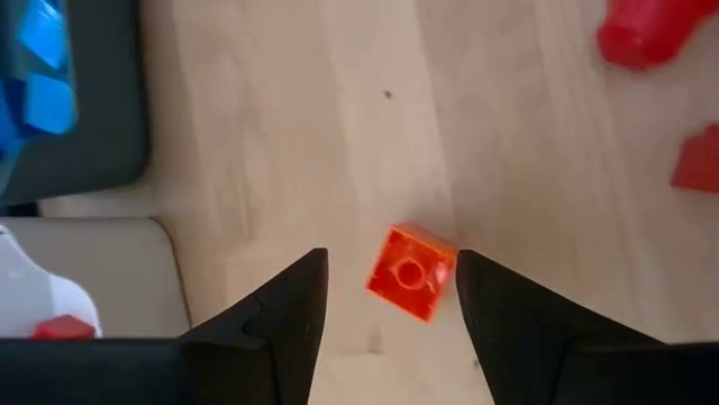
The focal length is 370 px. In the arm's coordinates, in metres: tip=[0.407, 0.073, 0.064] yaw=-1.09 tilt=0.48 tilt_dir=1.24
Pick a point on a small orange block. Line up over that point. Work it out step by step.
Small orange block: at (410, 271)
Where the gripper would land: (424, 250)
Gap right in the picture ≈ -0.006 m
Gap up in the picture ≈ -0.010 m
Picture right, in the arm's axes = (cos(yaw), sin(yaw)) = (cos(-1.09), sin(-1.09)) = (0.462, -0.887)
Picture up, in the arm's axes = (-sin(yaw), cos(yaw)) = (0.887, 0.462)
Move = gap right × picture right + gap up × picture up = -0.006 × (0.462, -0.887) + (-0.010) × (0.887, 0.462) = (-0.012, 0.001) m
Goal = tip + move = (0.407, 0.073) + (-0.012, 0.001) = (0.395, 0.074) m
Distance to move = √((-0.012)² + 0.001²) = 0.012 m
Already lined up (within 0.02 m)? 0.012 < 0.02, so yes
